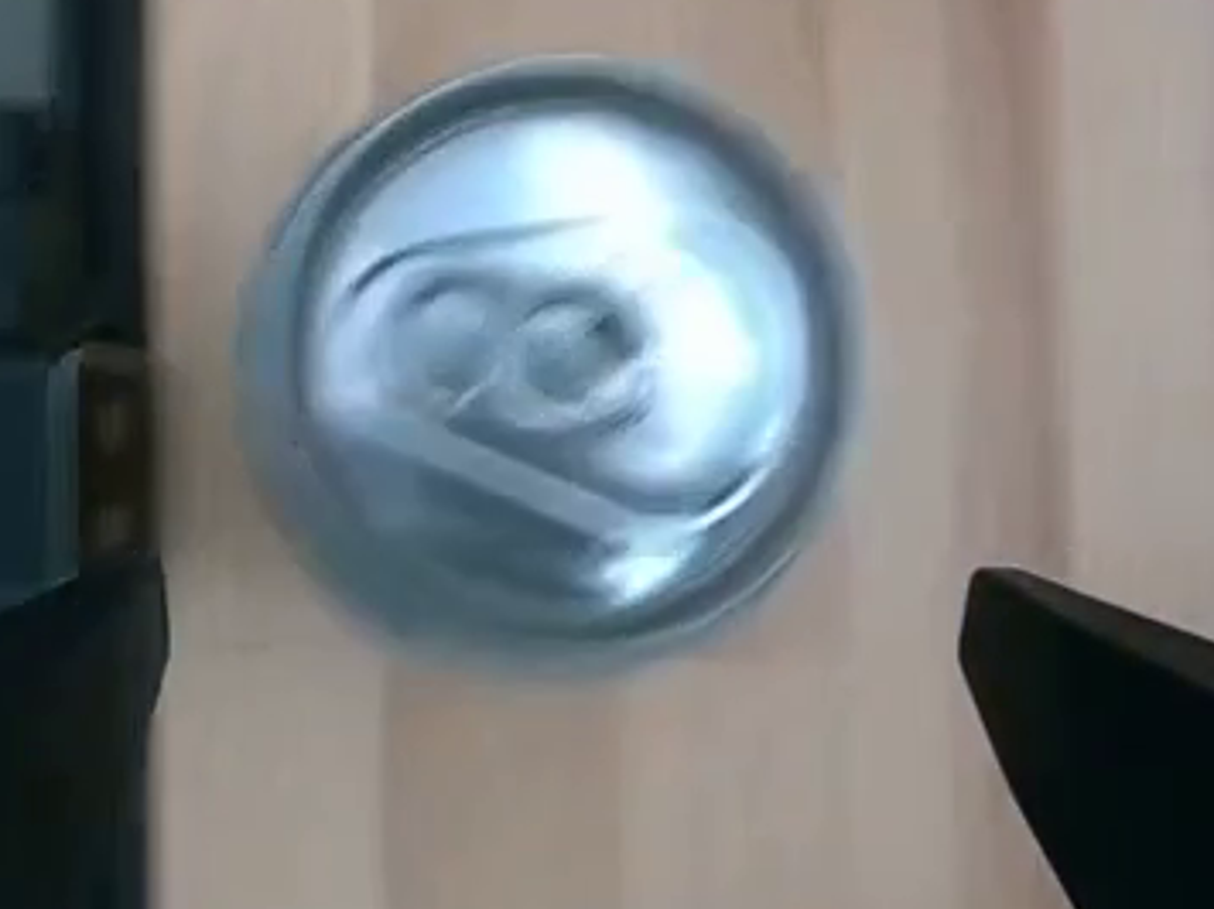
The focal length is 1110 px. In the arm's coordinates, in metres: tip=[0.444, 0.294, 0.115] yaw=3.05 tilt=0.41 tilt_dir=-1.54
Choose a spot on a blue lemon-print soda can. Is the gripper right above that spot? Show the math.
Blue lemon-print soda can: at (545, 346)
Going straight down, the gripper lands at: (579, 592)
Error right in the picture: about -0.003 m
Error up in the picture: about 0.023 m
Picture right, in the arm's axes = (cos(yaw), sin(yaw)) = (cos(3.05), sin(3.05)) = (-0.996, 0.091)
Picture up, in the arm's axes = (-sin(yaw), cos(yaw)) = (-0.091, -0.996)
Move = error right * picture right + error up * picture up = -0.003 * (-0.996, 0.091) + 0.023 * (-0.091, -0.996) = (0.001, -0.023) m
Goal = tip + move = (0.444, 0.294) + (0.001, -0.023) = (0.445, 0.271) m
Length of the move = sqrt(0.001^2 + (-0.023)^2) = 0.023 m
Lined up (within 0.02 m)? 0.023 >= 0.02, so no
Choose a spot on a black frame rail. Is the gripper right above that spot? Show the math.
Black frame rail: at (97, 193)
Going straight down, the gripper lands at: (579, 592)
Error right in the picture: about -0.088 m
Error up in the picture: about 0.063 m
Picture right, in the arm's axes = (cos(yaw), sin(yaw)) = (cos(3.05), sin(3.05)) = (-0.996, 0.091)
Picture up, in the arm's axes = (-sin(yaw), cos(yaw)) = (-0.091, -0.996)
Move = error right * picture right + error up * picture up = -0.088 * (-0.996, 0.091) + 0.063 * (-0.091, -0.996) = (0.082, -0.071) m
Goal = tip + move = (0.444, 0.294) + (0.082, -0.071) = (0.526, 0.223) m
Length of the move = sqrt(0.082^2 + (-0.071)^2) = 0.108 m
Lined up (within 0.02 m)? 0.108 >= 0.02, so no
